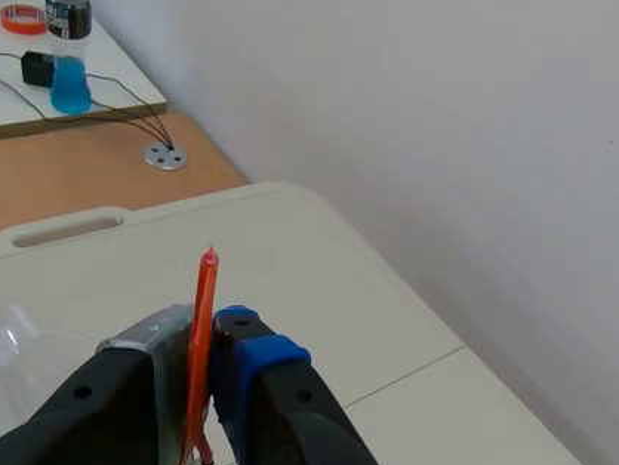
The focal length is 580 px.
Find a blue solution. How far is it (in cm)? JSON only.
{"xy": [68, 89], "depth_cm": 98.0}
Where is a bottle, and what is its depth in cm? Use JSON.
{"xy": [68, 6], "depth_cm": 85.6}
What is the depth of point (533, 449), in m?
0.481
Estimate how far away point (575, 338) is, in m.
0.602
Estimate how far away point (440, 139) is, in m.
0.657
